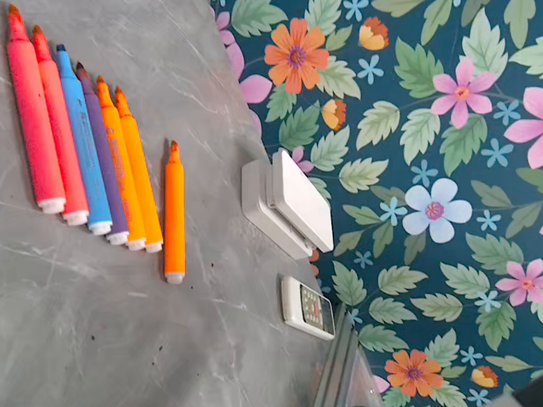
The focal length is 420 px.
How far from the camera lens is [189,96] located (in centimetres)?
43.9

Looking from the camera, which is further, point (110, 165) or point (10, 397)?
point (110, 165)

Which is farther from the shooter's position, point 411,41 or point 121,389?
point 411,41

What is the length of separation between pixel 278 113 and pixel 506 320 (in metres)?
0.438

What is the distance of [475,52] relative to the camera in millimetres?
544

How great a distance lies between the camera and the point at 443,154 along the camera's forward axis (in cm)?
59.0

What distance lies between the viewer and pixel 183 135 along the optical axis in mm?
406

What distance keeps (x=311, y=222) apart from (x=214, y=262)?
0.154 metres

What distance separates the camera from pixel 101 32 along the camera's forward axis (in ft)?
1.122

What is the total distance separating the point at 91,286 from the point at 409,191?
1.563ft

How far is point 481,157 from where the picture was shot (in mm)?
577

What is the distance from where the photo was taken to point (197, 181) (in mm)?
409

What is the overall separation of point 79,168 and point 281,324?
11.62 inches

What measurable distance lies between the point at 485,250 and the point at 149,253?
49.0 centimetres

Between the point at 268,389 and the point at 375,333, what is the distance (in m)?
0.338

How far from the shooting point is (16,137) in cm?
24.4

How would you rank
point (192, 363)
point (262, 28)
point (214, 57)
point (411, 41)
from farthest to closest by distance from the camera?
point (262, 28), point (411, 41), point (214, 57), point (192, 363)

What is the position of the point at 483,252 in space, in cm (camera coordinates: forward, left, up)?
(61.1, -29.5, -6.7)

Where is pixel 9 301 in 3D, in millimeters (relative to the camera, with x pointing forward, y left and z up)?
(210, 138, -49)

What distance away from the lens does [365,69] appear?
58.6cm

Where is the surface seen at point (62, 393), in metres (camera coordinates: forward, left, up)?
(0.220, 0.117, -0.099)

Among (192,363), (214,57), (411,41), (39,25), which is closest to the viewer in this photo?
(39,25)
